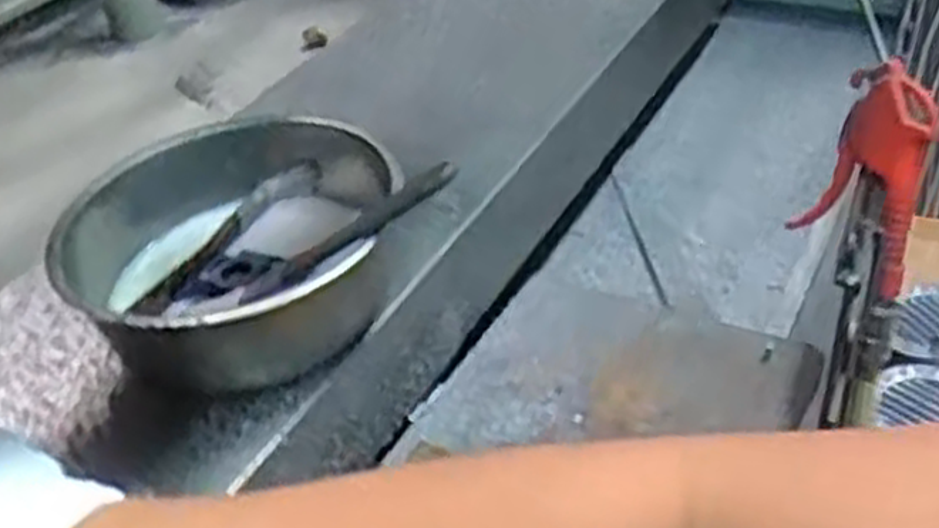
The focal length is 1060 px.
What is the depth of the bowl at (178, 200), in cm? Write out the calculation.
Edges: (44, 262), (381, 262)
True span: about 19.7 cm
Apparent span = 381 - 44 = 337 px
Distance = focal length * true span / apparent span = 1060 * 19.7 / 337 = 62.0 cm
